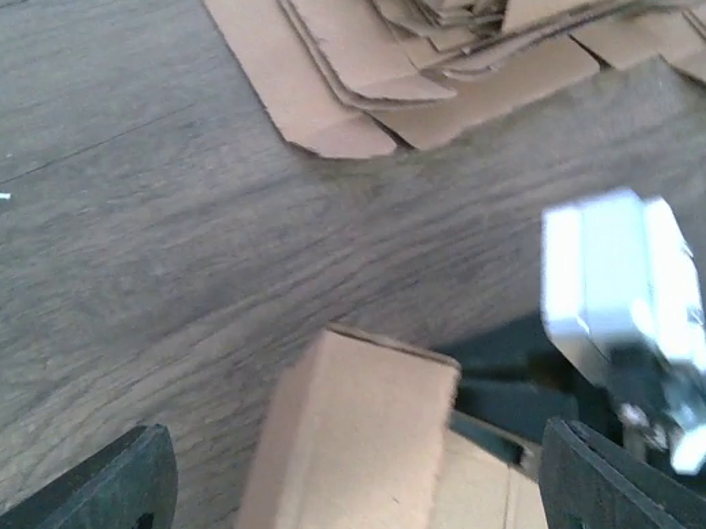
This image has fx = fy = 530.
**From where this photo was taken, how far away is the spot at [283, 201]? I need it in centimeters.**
34 cm

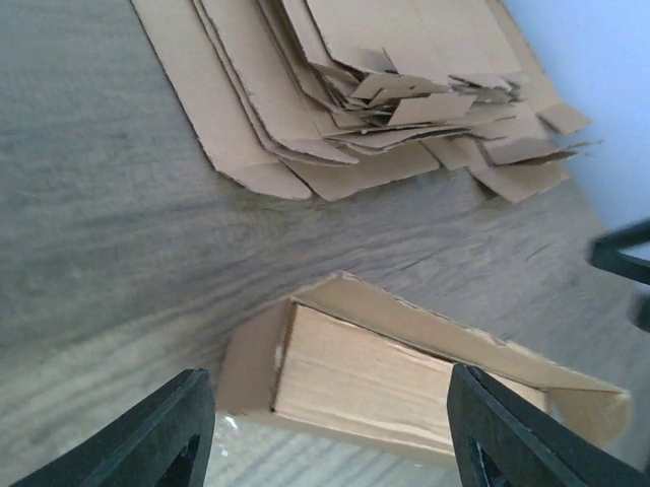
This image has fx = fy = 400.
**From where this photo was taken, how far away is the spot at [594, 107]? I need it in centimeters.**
61 cm

